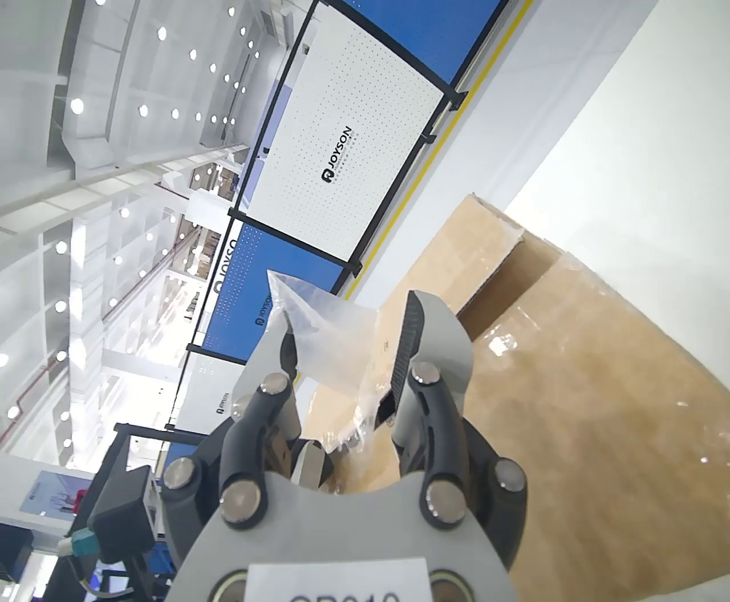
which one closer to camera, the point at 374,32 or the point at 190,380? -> The point at 374,32
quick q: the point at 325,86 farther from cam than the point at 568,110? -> Yes
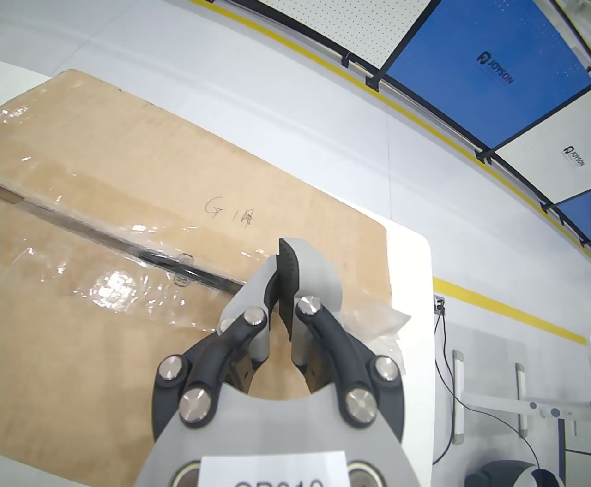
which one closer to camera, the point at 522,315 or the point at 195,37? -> The point at 195,37
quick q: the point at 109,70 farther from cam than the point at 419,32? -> No
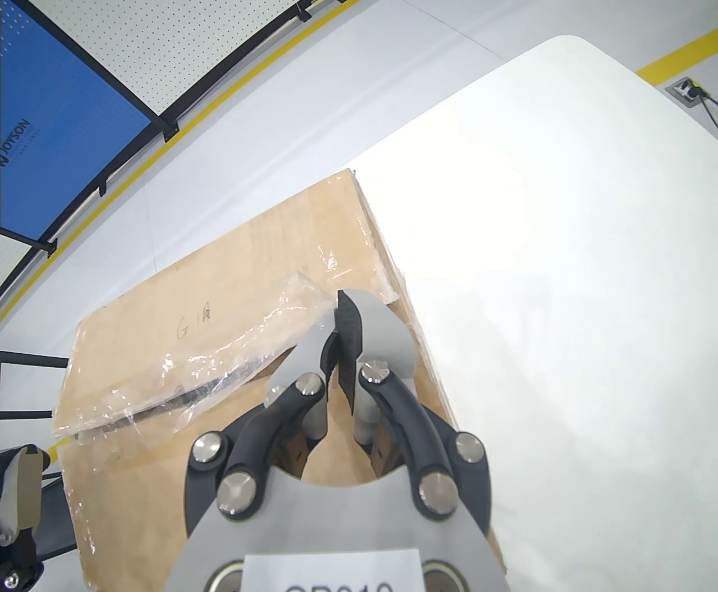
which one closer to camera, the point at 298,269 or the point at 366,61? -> The point at 298,269
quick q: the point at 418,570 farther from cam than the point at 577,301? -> No
